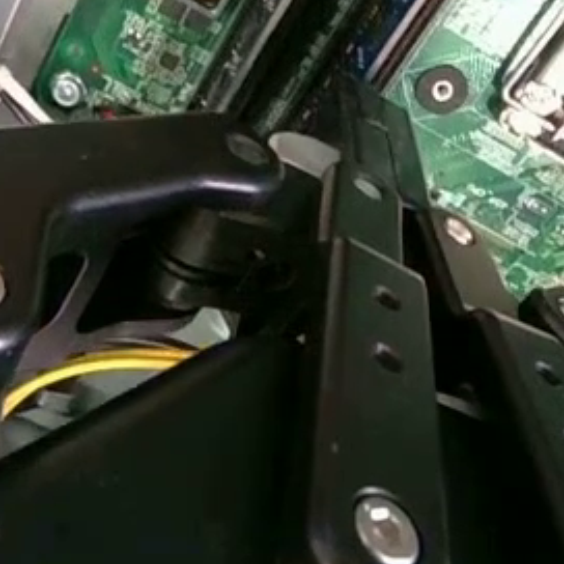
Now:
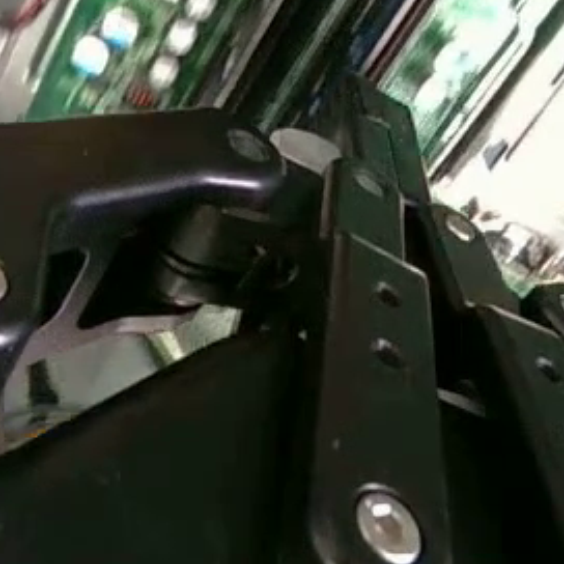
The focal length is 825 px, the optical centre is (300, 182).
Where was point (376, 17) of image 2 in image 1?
out of view
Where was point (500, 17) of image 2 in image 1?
out of view
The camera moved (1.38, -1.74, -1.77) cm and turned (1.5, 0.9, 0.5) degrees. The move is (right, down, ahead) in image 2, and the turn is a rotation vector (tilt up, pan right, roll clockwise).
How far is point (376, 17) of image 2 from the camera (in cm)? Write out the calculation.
In image 1: out of view, so can't triangulate
Estimated depth ≈ 18.0 cm
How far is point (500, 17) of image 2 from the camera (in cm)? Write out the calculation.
In image 1: out of view, so can't triangulate
Estimated depth ≈ 18.6 cm
